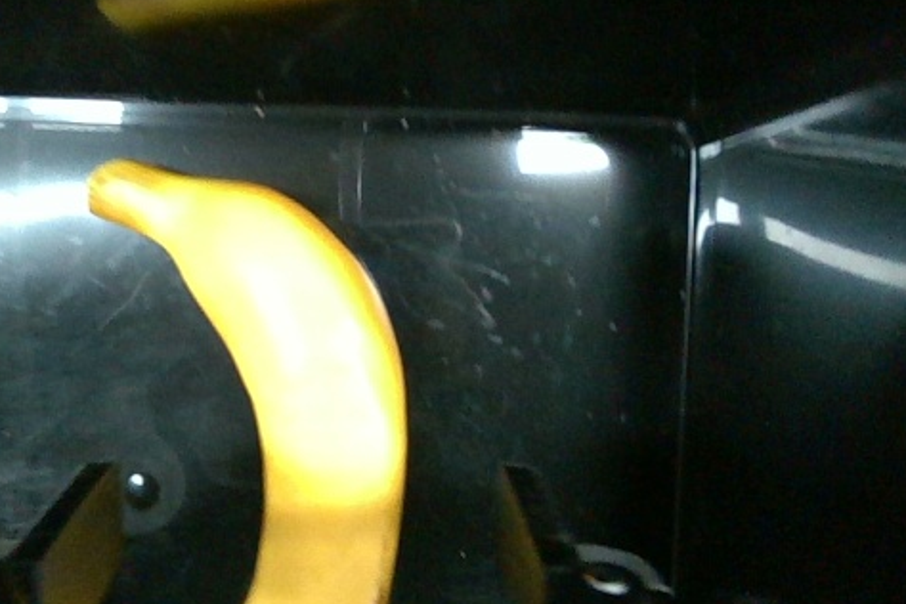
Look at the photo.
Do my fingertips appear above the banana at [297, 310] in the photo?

No.

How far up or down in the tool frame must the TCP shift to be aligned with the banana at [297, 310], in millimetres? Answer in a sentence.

You'd move 46 millimetres up.

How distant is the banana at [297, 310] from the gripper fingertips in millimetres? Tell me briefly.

47 millimetres.

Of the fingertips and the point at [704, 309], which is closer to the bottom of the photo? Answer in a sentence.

The fingertips are nearer the bottom of the photo than the point at [704, 309].

